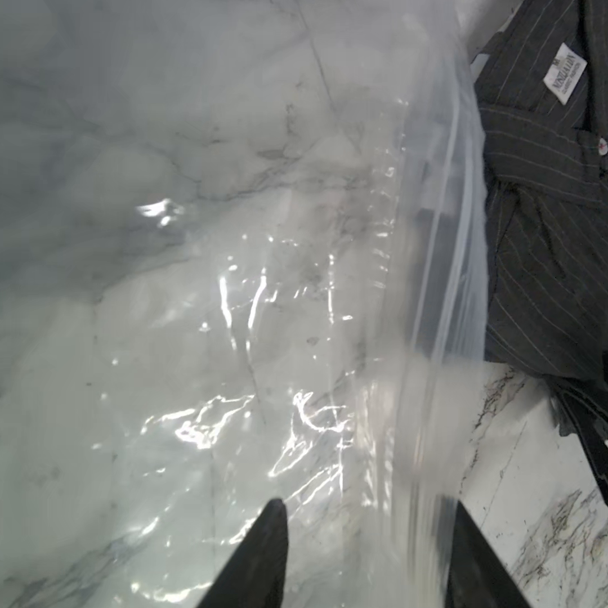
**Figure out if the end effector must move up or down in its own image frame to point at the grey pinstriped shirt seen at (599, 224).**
up

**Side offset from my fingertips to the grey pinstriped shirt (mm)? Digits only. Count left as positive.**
-167

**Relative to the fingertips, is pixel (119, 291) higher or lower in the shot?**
higher

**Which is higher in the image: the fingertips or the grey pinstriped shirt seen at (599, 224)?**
the grey pinstriped shirt seen at (599, 224)

